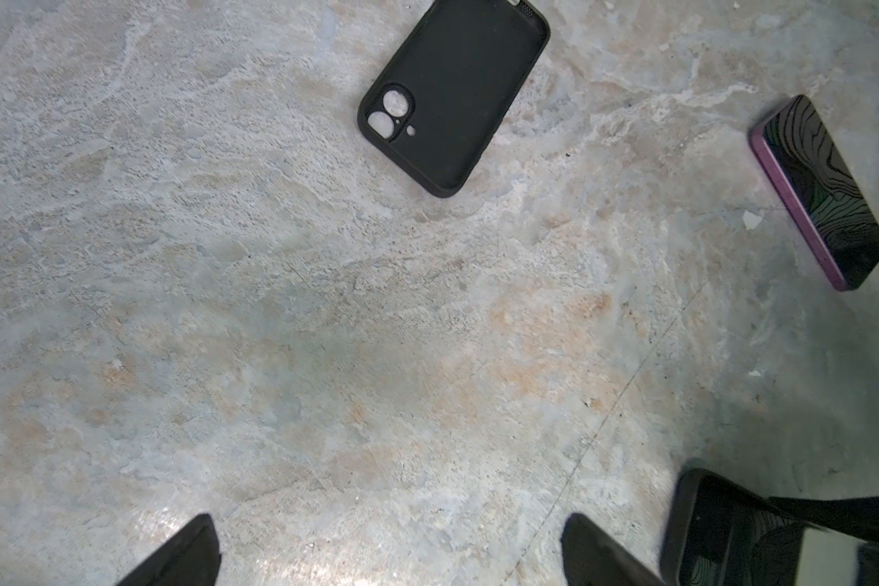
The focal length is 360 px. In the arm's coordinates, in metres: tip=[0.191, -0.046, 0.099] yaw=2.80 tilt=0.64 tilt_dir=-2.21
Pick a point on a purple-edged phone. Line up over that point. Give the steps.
Purple-edged phone: at (791, 140)
Where the gripper would land: (345, 458)
Error right in the image ≈ 0.353 m
Error up in the image ≈ 0.214 m
Image right, in the arm's axes = (cos(yaw), sin(yaw)) = (cos(2.80), sin(2.80)) = (-0.942, 0.335)
Image up, in the arm's axes = (-sin(yaw), cos(yaw)) = (-0.335, -0.942)
Move = error right × image right + error up × image up = 0.353 × (-0.942, 0.335) + 0.214 × (-0.335, -0.942) = (-0.404, -0.083) m
New position = tip + move = (0.191, -0.046) + (-0.404, -0.083) = (-0.213, -0.129) m
Length of the move = √((-0.404)² + (-0.083)²) = 0.412 m
Lined up already (within 0.02 m)? 0.412 ≥ 0.02, so no
